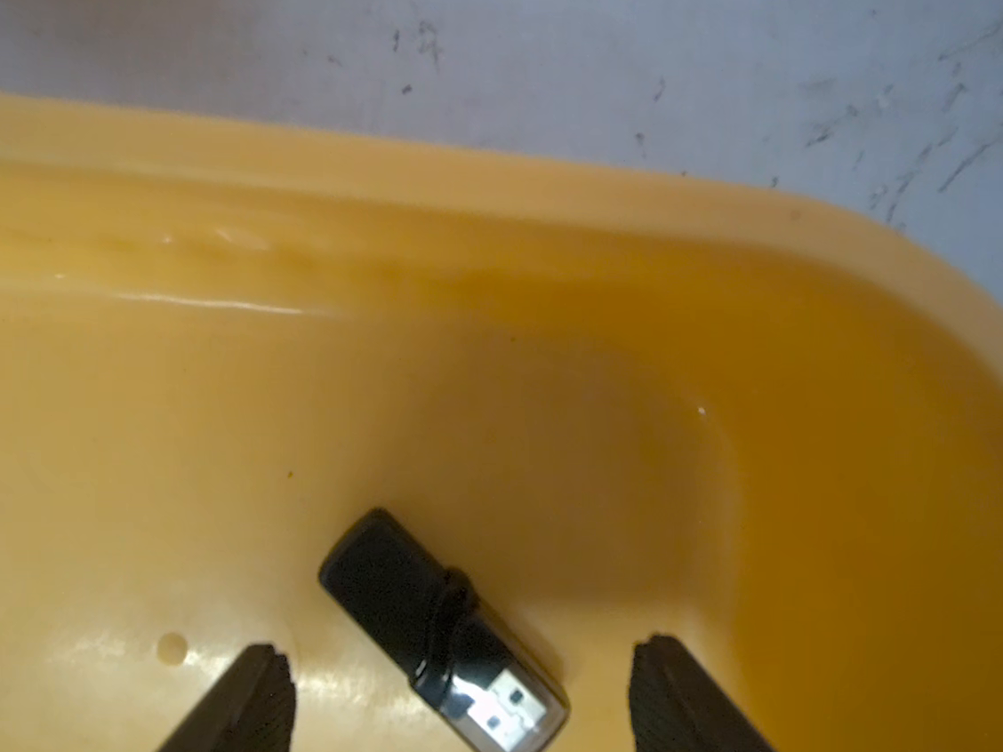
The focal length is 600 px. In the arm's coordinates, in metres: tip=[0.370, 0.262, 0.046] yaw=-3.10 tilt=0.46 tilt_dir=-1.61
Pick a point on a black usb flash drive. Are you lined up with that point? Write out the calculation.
Black usb flash drive: at (429, 624)
Going straight down, the gripper lands at: (457, 623)
Gap right in the picture ≈ -0.005 m
Gap up in the picture ≈ 0.000 m
Picture right, in the arm's axes = (cos(yaw), sin(yaw)) = (cos(-3.10), sin(-3.10)) = (-0.999, -0.042)
Picture up, in the arm's axes = (-sin(yaw), cos(yaw)) = (0.042, -0.999)
Move = gap right * picture right + gap up * picture up = -0.005 * (-0.999, -0.042) + 0.000 * (0.042, -0.999) = (0.005, 0.000) m
Goal = tip + move = (0.370, 0.262) + (0.005, 0.000) = (0.375, 0.262) m
Length of the move = sqrt(0.005^2 + 0.000^2) = 0.005 m
Lined up (within 0.02 m)? 0.005 < 0.02, so yes
